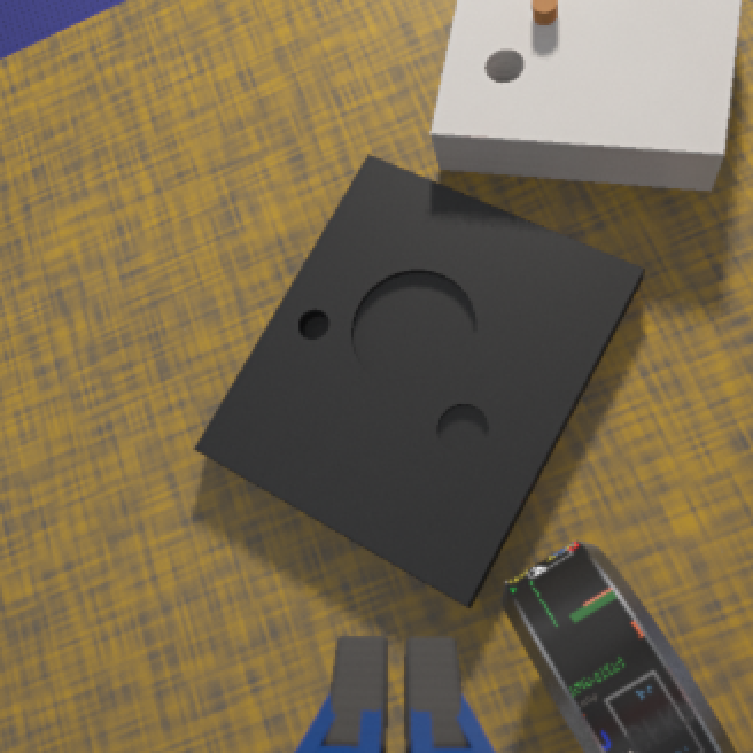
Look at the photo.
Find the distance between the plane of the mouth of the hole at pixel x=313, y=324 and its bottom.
0.009 metres

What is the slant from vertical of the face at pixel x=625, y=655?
79 degrees

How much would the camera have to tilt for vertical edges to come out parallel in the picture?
70 degrees

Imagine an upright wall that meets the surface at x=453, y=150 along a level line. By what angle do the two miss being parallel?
0 degrees

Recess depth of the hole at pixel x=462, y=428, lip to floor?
0.003 metres

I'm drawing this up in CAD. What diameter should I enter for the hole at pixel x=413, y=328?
0.051 metres

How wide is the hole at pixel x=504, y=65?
0.016 metres

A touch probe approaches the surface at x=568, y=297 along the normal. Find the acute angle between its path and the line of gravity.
0 degrees

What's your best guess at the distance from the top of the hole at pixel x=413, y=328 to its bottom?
0.003 metres

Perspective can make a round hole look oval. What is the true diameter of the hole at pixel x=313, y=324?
0.013 metres

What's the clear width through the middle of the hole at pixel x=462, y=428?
0.020 metres

